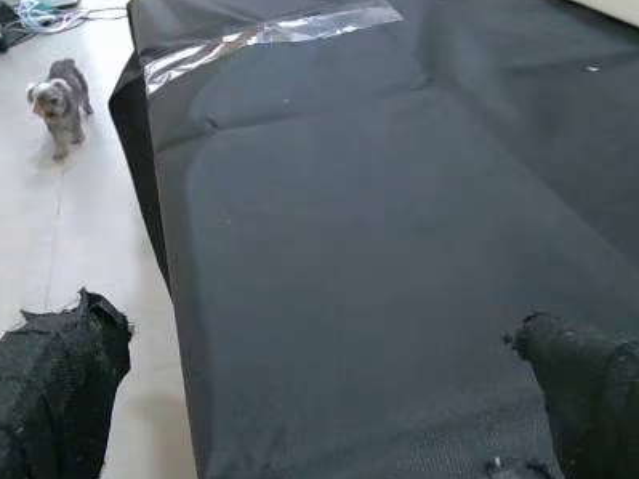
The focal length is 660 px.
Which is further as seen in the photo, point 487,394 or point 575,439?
point 487,394

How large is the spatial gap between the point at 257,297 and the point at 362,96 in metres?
0.164

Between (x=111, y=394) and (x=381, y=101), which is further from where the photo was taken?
(x=381, y=101)

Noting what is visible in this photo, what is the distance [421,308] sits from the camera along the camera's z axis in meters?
0.211

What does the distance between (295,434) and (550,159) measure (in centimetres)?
17.0

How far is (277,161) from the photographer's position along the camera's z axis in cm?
30.2

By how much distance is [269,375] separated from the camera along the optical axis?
7.65 inches

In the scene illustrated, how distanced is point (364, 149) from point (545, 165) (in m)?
0.079

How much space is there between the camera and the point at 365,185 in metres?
0.276

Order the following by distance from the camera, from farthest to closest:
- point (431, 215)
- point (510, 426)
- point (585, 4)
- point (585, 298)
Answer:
point (585, 4) > point (431, 215) > point (585, 298) > point (510, 426)

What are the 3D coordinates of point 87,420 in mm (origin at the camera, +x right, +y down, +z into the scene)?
(-31, 24, 84)

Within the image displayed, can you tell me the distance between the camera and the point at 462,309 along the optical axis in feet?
0.687

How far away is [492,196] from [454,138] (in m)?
0.051

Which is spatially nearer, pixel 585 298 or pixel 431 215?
pixel 585 298

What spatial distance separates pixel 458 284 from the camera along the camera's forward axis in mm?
219

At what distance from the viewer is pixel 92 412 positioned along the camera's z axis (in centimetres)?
8.5

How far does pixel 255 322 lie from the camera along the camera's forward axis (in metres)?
0.214

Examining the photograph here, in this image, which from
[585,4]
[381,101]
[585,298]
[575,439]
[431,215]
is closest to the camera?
[575,439]

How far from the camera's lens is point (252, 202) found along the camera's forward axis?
275 millimetres

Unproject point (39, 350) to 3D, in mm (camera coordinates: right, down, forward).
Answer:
(-34, 14, 78)

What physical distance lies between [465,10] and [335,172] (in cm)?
22.7

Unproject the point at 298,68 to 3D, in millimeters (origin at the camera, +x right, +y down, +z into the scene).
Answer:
(-13, -103, 394)

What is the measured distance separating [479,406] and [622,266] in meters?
0.078
